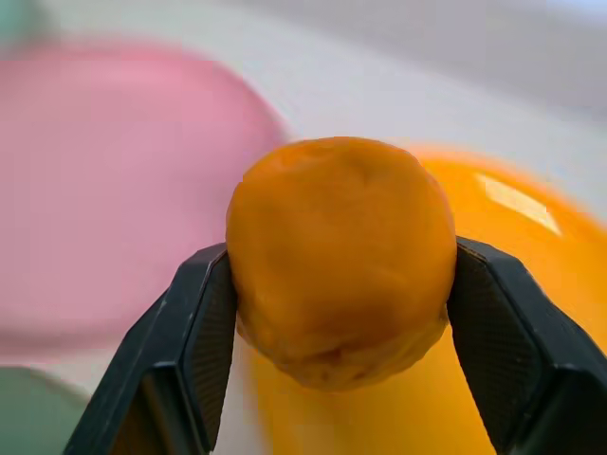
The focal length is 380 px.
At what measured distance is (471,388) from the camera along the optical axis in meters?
0.077

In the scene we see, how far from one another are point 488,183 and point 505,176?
0.013 meters

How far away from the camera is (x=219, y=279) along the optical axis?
0.078m

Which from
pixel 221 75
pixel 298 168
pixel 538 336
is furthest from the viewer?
pixel 221 75

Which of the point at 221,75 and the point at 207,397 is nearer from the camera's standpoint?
the point at 207,397

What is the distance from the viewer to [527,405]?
0.200 feet

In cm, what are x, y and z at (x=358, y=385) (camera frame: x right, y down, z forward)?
(1.4, 3.7, 8.8)

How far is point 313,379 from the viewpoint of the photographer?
0.084 m

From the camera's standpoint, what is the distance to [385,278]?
0.241 feet

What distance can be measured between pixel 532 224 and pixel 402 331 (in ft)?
0.613

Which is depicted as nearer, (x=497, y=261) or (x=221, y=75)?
(x=497, y=261)

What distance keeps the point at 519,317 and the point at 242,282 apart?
5.4cm

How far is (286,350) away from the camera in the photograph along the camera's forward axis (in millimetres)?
77

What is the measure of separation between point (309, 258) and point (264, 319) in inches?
0.64

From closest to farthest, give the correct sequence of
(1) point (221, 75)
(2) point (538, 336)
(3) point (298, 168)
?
(2) point (538, 336) < (3) point (298, 168) < (1) point (221, 75)

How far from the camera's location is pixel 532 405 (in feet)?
0.199

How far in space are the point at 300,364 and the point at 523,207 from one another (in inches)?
7.89

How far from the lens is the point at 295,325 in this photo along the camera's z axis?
7.4cm

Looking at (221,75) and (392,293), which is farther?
(221,75)

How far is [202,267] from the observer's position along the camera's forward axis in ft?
0.255

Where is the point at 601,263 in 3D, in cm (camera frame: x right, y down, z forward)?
(16.7, 2.0, 20.4)

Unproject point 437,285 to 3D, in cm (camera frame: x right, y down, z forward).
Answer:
(2.9, 1.3, 7.9)

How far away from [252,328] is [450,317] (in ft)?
0.153
